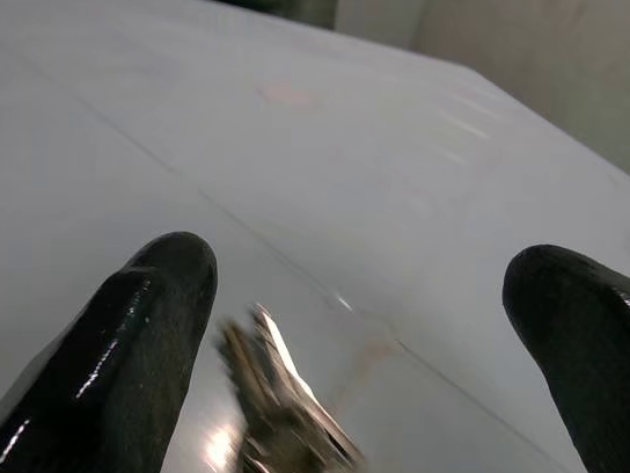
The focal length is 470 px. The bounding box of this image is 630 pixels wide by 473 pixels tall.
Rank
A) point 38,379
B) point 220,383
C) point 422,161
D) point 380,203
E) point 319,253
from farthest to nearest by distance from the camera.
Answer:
point 422,161 → point 380,203 → point 319,253 → point 220,383 → point 38,379

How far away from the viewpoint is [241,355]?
145 millimetres

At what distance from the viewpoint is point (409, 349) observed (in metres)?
0.172

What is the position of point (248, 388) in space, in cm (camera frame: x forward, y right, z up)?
(13.8, -1.9, -4.3)

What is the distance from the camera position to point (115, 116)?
259mm

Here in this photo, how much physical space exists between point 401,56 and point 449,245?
0.545 meters

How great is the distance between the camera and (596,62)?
87.6 cm

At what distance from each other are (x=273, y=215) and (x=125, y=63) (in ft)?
0.641

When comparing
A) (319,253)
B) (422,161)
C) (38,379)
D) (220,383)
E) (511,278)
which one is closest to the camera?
(38,379)

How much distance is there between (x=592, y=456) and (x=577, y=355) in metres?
0.016

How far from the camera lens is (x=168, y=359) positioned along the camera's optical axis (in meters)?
0.077

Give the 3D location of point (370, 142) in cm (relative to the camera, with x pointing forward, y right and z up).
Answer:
(34.4, 4.1, 7.0)

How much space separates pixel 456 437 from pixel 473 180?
231 millimetres

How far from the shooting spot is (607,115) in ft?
2.800

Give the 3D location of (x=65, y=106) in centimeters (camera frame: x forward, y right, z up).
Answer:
(25.3, -13.2, 6.9)

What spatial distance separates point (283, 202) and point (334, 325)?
0.082 metres

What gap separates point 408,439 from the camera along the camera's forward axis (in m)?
0.140

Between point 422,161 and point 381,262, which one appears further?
point 422,161

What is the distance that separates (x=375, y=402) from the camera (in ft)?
0.485

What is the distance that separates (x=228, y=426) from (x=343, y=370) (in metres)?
0.042

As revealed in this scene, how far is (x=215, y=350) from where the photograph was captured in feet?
0.479

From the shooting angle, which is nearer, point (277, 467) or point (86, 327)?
point (86, 327)

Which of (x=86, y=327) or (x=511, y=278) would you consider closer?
(x=86, y=327)
